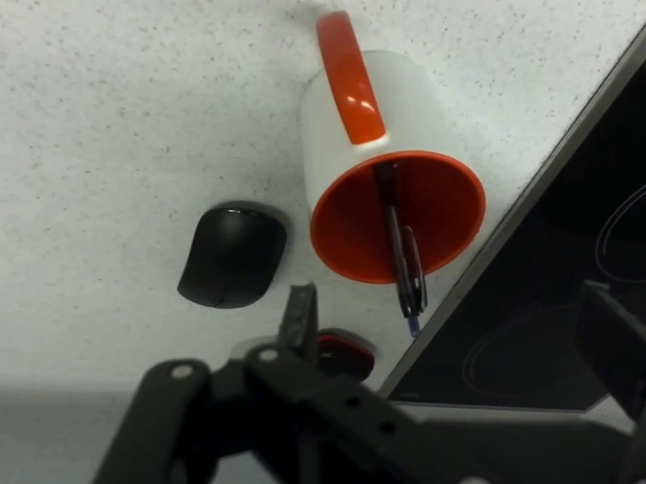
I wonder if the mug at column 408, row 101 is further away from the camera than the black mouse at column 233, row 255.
no
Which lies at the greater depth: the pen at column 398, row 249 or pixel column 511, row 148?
pixel column 511, row 148
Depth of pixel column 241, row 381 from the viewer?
11.4 centimeters
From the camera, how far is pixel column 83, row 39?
25.6 centimeters
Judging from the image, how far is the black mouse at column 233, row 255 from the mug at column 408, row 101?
17.3 centimeters
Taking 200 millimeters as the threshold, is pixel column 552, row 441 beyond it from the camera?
no
